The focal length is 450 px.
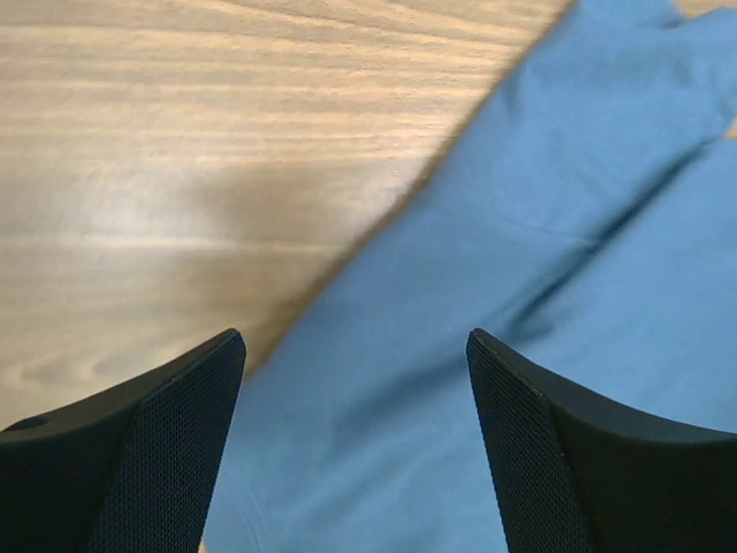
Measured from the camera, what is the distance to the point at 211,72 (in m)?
0.197

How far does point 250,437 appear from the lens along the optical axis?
0.223 meters

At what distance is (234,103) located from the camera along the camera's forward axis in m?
0.201

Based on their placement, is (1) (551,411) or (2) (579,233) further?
(2) (579,233)

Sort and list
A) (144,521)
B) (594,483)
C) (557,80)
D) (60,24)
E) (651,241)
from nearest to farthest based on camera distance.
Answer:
1. (594,483)
2. (144,521)
3. (60,24)
4. (557,80)
5. (651,241)

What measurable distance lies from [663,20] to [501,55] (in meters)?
0.107

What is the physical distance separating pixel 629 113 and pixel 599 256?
83 mm

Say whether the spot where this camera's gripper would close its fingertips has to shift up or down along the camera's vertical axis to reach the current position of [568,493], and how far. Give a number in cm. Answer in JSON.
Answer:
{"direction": "down", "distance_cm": 1.8}

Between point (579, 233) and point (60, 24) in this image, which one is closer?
point (60, 24)

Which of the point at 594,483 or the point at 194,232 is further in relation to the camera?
the point at 194,232

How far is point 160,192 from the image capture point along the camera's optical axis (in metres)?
0.198

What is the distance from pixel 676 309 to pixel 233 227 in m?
0.274

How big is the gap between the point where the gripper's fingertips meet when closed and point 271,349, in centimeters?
8.5

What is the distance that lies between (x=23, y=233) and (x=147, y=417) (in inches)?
5.96

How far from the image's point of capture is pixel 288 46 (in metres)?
0.204

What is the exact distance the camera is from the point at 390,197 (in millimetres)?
226

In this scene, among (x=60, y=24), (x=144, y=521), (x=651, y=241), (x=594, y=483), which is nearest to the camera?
(x=594, y=483)

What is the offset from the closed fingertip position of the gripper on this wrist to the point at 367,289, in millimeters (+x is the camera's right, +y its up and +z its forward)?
(4, 13, 79)

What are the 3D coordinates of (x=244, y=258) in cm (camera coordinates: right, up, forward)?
(-6.0, 1.1, 21.1)

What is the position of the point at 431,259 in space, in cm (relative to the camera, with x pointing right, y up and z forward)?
(3.1, 1.2, 23.6)

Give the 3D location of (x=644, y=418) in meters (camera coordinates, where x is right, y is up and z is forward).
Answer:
(0.046, -0.023, 0.076)

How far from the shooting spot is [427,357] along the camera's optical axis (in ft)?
0.797

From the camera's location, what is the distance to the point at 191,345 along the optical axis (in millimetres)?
210

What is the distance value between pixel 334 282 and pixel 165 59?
0.123 metres

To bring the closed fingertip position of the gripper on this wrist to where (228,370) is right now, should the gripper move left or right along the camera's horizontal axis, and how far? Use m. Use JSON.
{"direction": "left", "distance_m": 0.036}

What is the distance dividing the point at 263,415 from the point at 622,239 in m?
0.228

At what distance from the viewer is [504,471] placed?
107mm
